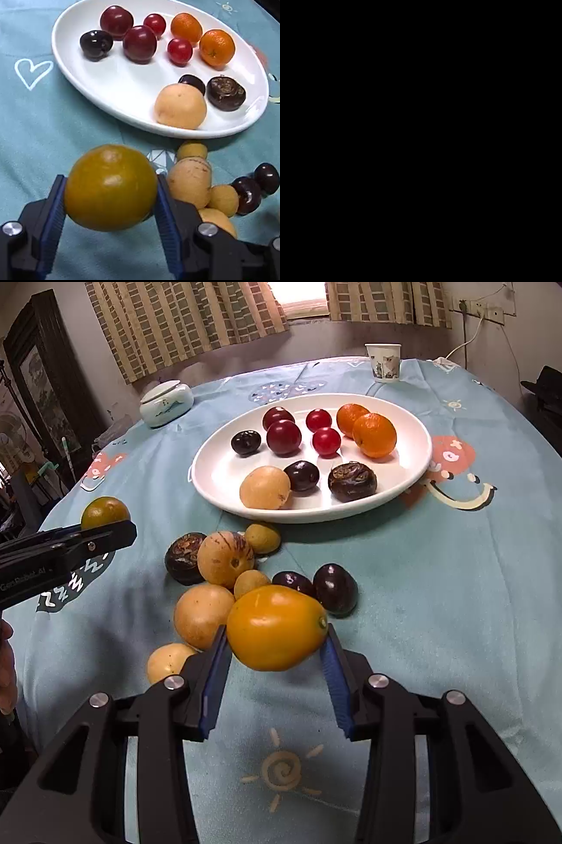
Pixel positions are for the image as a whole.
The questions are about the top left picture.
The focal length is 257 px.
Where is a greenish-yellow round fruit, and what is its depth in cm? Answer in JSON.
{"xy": [111, 186], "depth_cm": 9.9}
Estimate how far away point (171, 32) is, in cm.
33.9
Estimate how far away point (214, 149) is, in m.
0.229
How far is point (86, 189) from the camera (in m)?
0.099
